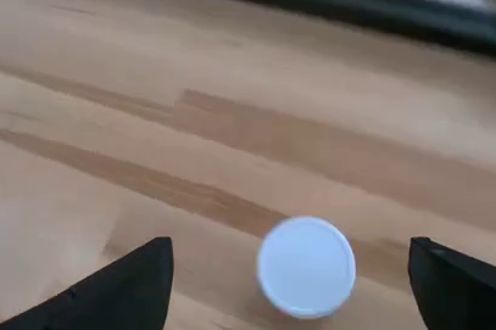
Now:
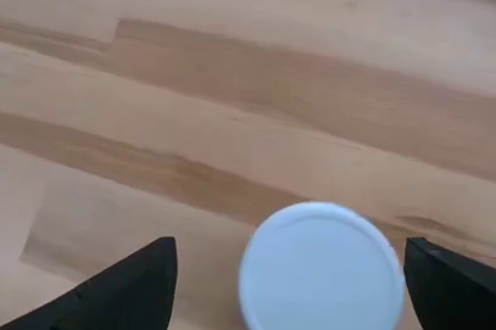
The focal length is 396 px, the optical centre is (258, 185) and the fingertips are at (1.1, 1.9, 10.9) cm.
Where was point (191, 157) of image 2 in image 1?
[227, 190]
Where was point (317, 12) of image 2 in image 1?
[324, 92]
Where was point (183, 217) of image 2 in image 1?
[218, 232]
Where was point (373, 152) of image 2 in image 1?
[359, 193]
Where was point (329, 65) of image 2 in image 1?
[330, 129]
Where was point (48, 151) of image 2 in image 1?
[126, 182]
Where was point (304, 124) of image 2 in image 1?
[311, 171]
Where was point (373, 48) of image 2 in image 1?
[363, 119]
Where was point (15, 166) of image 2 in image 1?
[101, 191]
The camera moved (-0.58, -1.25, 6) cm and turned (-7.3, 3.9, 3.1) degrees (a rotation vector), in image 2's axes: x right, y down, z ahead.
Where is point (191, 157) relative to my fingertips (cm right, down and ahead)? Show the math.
In image 1: (227, 190)
Lens distortion: small
Without the rotation = (227, 190) rotated by (7.3, -3.9, -3.1) degrees = (198, 142)
Disparity in y = 142 - 157 = -15 px
Pixels from centre = 142 - 185 = -43 px
Depth = (focal length * move down - pixels from centre * move ahead) / disparity = (396 * (-1.25) - (-43) * 6) / (-15) = (-495 - (-258)) / (-15) = -237 / (-15) = 15.8 cm
Right of the camera = (x - centre x) * depth / focal length = (191 - 258) * 15.8 / 396 = -2.7 cm
Down from the camera = (y - centre y) * depth / focal length = (157 - 185) * 15.8 / 396 = -1.1 cm
From the fingertips = (right, down, depth) - fingertips = (-2.7, -1.1, 15.8) - (1.1, 1.9, 10.9) = (-3.8, -3.0, 4.9) cm
Between the fingers? no
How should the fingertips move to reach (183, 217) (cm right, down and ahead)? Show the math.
In image 1: (218, 232)
Lens distortion: small
Without the rotation = (218, 232) rotated by (7.3, -3.9, -3.1) degrees = (192, 184)
Disparity in y = 184 - 217 = -33 px
Pixels from centre = 184 - 185 = -1 px
Depth = (focal length * move down - pixels from centre * move ahead) / disparity = (396 * (-1.25) - (-1) * 6) / (-33) = (-495 - (-6)) / (-33) = -489 / (-33) = 14.8 cm
Right of the camera = (x - centre x) * depth / focal length = (183 - 258) * 14.8 / 396 = -2.8 cm
Down from the camera = (y - centre y) * depth / focal length = (217 - 185) * 14.8 / 396 = 1.2 cm
From the fingertips = (right, down, depth) - fingertips = (-2.8, 1.2, 14.8) - (1.1, 1.9, 10.9) = (-3.9, -0.7, 3.9) cm
Between the fingers? no
